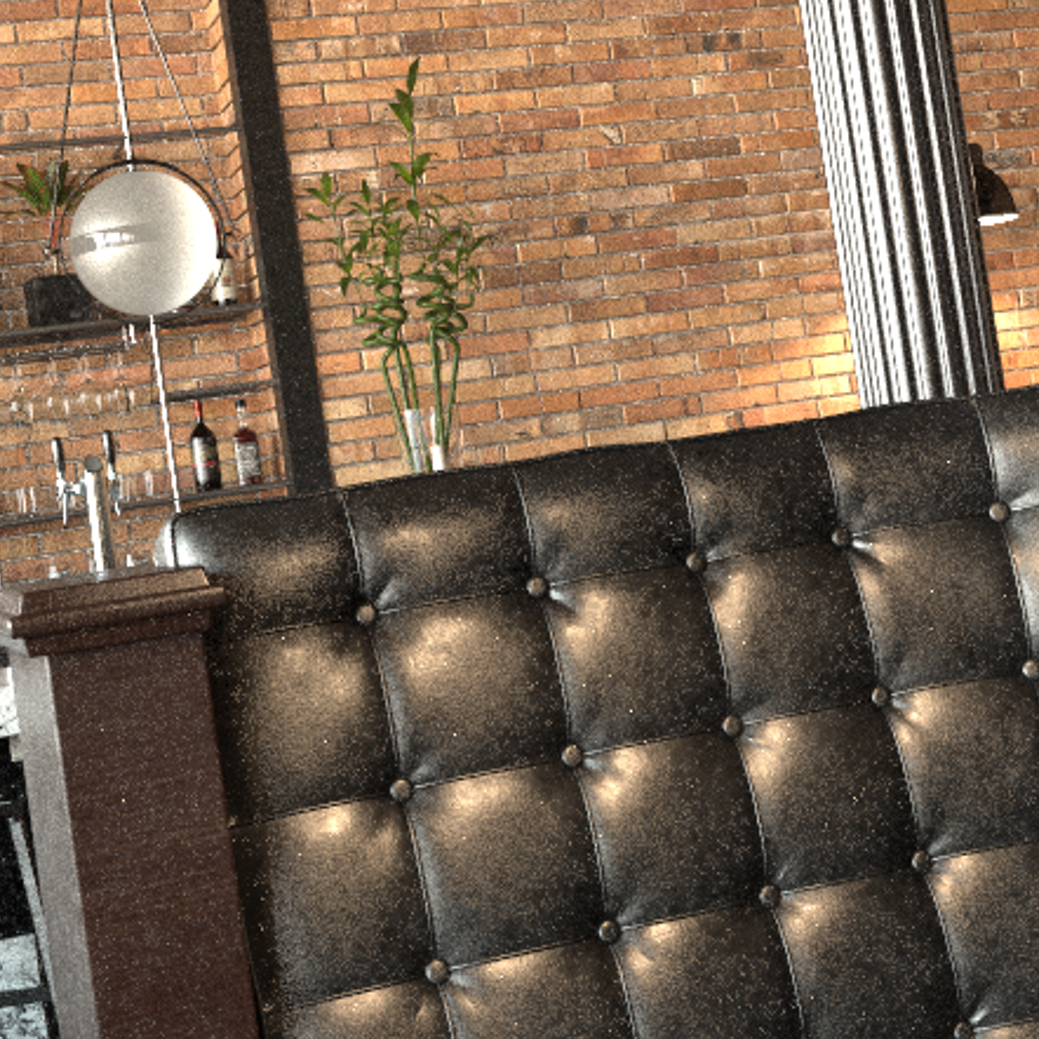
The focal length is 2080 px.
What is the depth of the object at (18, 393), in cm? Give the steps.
Edges: (16, 357), (21, 429)
Actual span ≈ 22.9 cm
Apparent span = sqrt((21 - 16)^2 + (429 - 357)^2) = 72 px
Distance = focal length * actual span / apparent span = 2080 * 22.9 / 72 = 661.6 cm
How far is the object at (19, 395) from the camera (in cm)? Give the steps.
Edges: (16, 354), (22, 427)
Actual span ≈ 22.6 cm
Apparent span = sqrt((22 - 16)^2 + (427 - 354)^2) = 73 px
Distance = focal length * actual span / apparent span = 2080 * 22.6 / 73 = 643.9 cm
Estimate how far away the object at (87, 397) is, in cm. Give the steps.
Edges: (92, 348), (88, 418)
Actual span ≈ 21.8 cm
Apparent span = sqrt((92 - 88)^2 + (418 - 348)^2) = 70 px
Distance = focal length * actual span / apparent span = 2080 * 21.8 / 70 = 647.8 cm
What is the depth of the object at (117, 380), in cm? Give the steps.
Edges: (119, 347), (124, 412)
Actual span ≈ 20.8 cm
Apparent span = sqrt((124 - 119)^2 + (412 - 347)^2) = 65 px
Distance = focal length * actual span / apparent span = 2080 * 20.8 / 65 = 665.6 cm
